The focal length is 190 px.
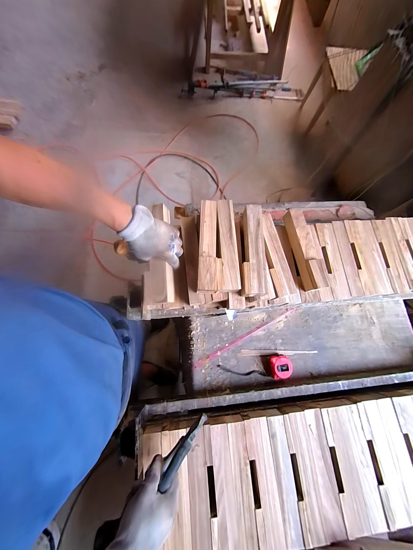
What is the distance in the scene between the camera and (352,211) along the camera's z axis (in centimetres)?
76.0

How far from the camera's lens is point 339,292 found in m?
0.580

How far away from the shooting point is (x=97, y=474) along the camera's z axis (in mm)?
1030

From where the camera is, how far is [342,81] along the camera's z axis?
1491mm

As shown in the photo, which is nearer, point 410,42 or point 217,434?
point 217,434

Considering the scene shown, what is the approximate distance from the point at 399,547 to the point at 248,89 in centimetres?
278.3

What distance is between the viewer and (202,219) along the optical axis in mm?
517

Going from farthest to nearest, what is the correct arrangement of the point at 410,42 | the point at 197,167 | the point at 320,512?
the point at 197,167
the point at 410,42
the point at 320,512

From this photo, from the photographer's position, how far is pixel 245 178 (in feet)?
5.692

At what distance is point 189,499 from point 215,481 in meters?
0.068

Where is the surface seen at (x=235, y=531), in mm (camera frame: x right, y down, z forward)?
(62, 553, 420)

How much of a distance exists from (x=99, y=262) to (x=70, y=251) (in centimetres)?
24.2

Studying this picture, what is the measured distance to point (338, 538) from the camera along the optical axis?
1.390 ft

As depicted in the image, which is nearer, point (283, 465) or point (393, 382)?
point (283, 465)

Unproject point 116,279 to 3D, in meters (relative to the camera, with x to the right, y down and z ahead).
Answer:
(-0.659, 0.037, 1.431)

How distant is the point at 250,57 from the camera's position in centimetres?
185.1

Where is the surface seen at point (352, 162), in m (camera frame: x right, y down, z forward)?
(0.963, -0.742, 1.283)

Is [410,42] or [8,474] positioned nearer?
[8,474]

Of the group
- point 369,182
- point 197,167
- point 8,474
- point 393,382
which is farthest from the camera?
point 197,167

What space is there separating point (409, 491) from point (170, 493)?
1.832 feet

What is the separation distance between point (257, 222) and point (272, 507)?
0.655 meters

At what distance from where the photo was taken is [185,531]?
0.414 meters

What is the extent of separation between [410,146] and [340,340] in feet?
3.987
